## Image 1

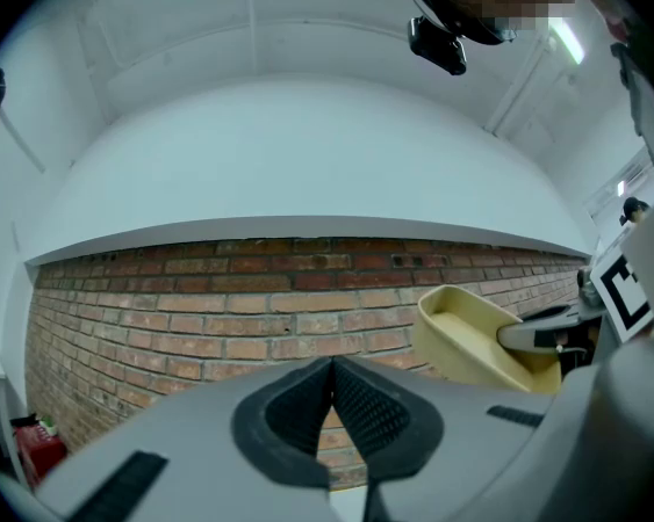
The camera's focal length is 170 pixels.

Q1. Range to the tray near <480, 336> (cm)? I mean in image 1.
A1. 16.5 centimeters

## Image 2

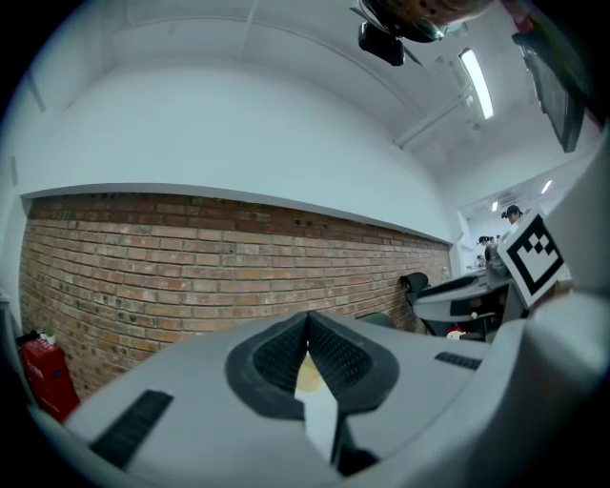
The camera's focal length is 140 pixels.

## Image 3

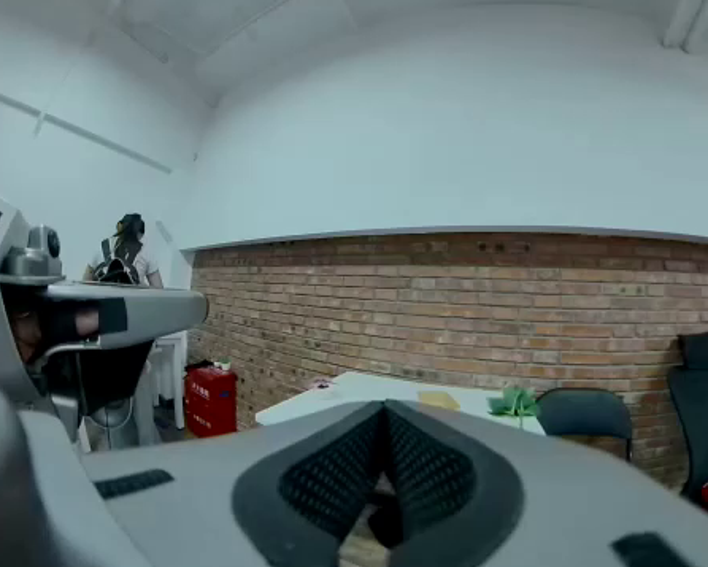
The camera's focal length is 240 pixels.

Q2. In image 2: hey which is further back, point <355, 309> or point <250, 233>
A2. point <355, 309>

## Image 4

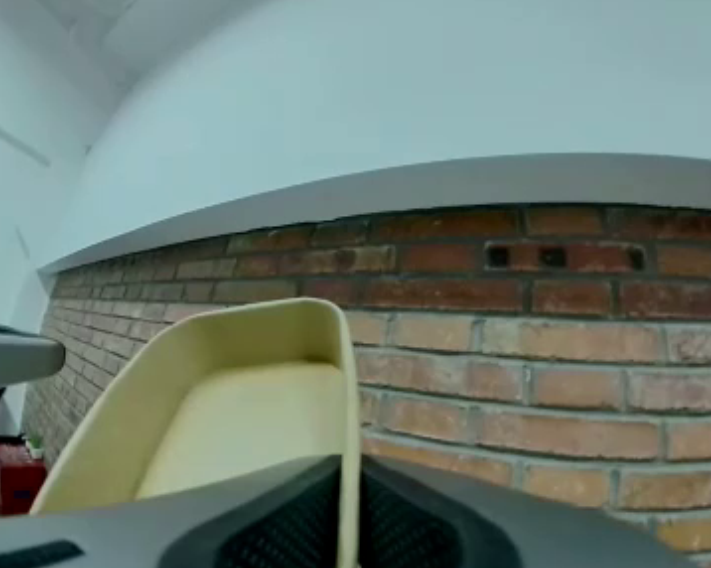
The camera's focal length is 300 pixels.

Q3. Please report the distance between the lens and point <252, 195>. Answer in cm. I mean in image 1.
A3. 39.7 centimeters

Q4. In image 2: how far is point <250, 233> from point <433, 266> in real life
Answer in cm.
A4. 221.5 centimeters

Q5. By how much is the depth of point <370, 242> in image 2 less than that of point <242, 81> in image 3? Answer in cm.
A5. 88.5 centimeters

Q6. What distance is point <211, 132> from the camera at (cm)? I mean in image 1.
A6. 53.3 centimeters

